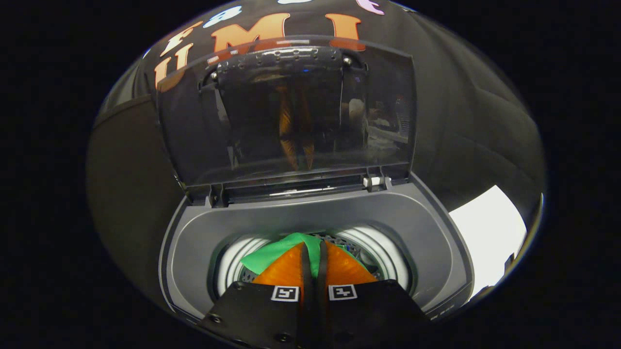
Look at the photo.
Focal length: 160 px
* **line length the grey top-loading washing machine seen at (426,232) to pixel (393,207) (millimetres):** 68
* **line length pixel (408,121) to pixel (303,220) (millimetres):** 229
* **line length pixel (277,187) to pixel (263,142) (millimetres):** 76
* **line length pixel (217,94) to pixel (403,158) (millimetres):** 294
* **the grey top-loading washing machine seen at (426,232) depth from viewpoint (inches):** 6.2
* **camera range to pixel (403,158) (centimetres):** 22.7
